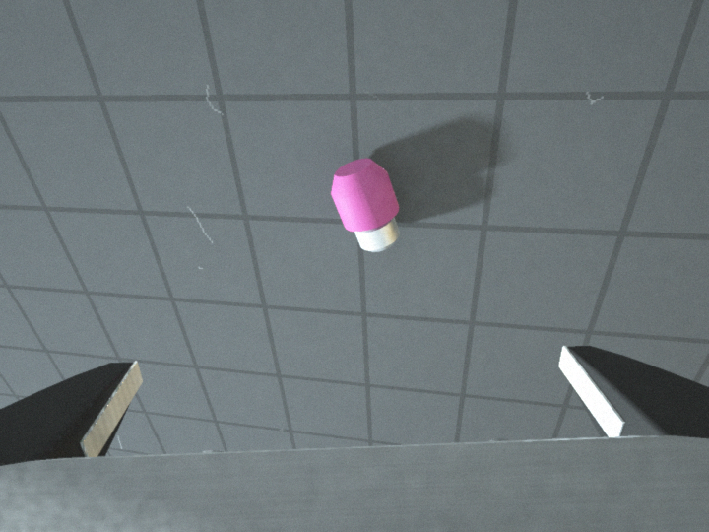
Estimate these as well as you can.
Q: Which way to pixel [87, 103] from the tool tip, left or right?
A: Left
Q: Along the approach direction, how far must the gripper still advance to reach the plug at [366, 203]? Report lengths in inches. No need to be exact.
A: 3 inches
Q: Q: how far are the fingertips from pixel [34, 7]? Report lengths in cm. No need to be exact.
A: 19 centimetres
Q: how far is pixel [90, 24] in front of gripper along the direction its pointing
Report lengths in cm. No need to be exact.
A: 12 centimetres
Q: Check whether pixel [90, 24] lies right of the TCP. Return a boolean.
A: False
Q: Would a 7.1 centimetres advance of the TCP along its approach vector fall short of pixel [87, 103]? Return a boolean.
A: True
